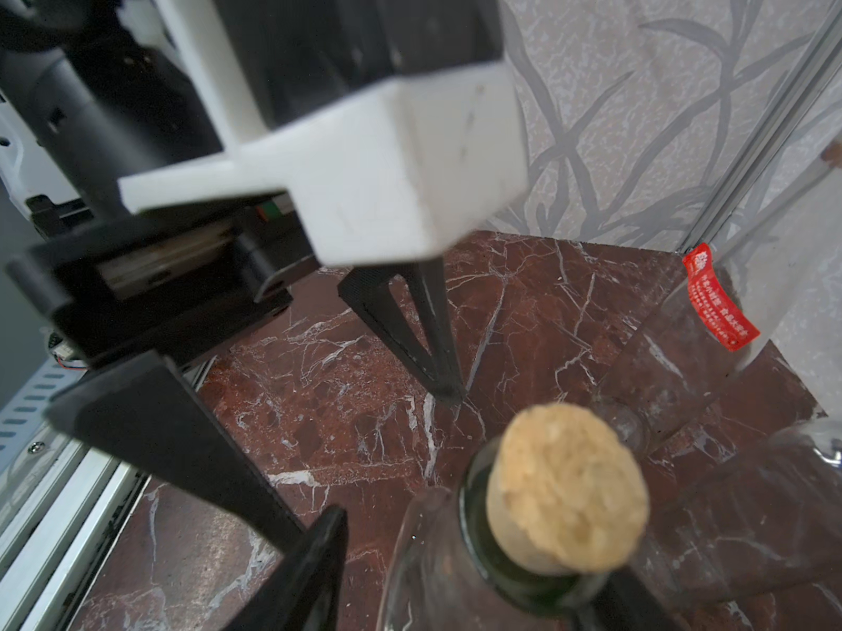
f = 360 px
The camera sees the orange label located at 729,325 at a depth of 9.0 inches.
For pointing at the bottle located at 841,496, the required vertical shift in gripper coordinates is down.
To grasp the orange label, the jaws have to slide right.
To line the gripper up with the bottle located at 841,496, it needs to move 6.4 inches right.
